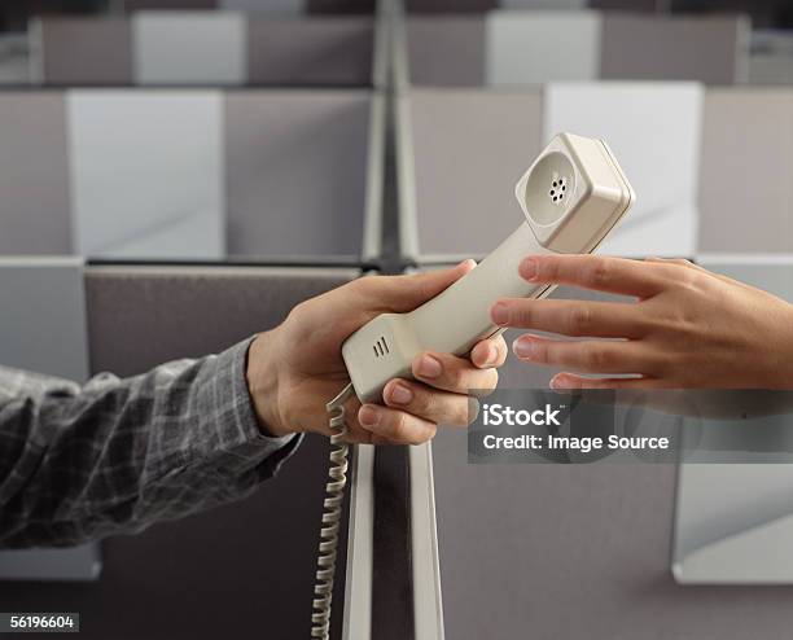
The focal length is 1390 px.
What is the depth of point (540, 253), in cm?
79.7
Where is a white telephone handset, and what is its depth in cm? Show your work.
Pixel: (461, 310)
Endpoints: (355, 390), (614, 162)
Size in the image = √((614 - 355)² + (390 - 162)²) = 345 px
Physical size ≈ 20.0 cm
Depth = focal length × physical size / size in the image = 1390 × 20.0 / 345 = 80.6 cm
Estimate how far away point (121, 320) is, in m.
1.00
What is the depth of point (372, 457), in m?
0.87
